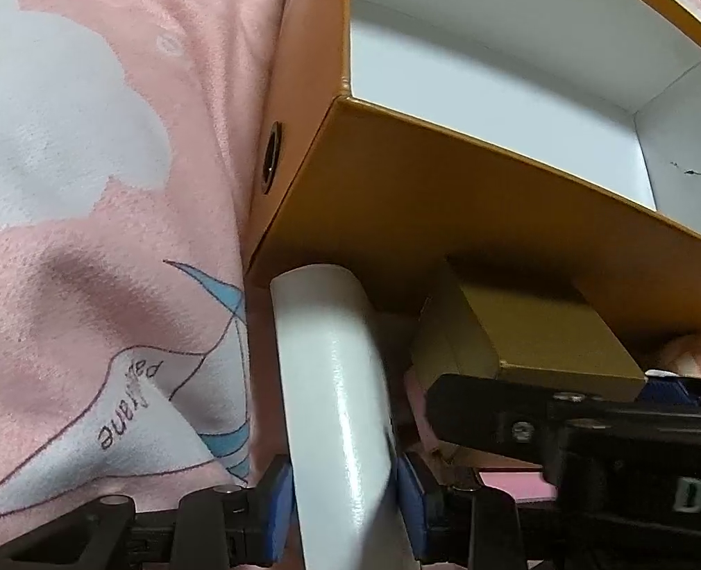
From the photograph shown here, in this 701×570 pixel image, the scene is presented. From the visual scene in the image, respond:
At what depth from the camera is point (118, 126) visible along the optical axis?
0.128m

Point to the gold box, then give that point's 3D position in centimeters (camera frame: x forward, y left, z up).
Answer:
(529, 332), at (15.7, -5.7, -1.4)

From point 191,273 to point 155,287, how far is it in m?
0.014

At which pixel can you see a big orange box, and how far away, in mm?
(460,205), 152 mm

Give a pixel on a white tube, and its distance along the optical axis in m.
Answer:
[342,422], 0.140 m

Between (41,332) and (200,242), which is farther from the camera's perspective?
(200,242)

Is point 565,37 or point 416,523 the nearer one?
point 416,523

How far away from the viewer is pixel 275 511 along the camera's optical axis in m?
0.105

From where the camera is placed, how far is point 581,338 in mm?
163

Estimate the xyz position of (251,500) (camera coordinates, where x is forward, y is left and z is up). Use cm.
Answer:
(10.3, 2.1, -4.6)

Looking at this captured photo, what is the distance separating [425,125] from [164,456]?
0.321ft

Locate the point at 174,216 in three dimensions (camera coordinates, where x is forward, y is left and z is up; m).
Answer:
(0.132, 0.047, 0.019)

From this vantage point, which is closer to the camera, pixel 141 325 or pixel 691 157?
pixel 141 325

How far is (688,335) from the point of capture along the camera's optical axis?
239 mm

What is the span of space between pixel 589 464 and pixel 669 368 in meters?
0.198

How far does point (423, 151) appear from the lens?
13.0 centimetres

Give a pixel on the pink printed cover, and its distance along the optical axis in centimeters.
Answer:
(2, 226), 8.8 centimeters

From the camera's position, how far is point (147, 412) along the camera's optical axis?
0.342 feet

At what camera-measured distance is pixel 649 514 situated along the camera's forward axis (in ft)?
0.228

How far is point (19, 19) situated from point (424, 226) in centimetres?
14.9

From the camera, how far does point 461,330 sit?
16.4 cm
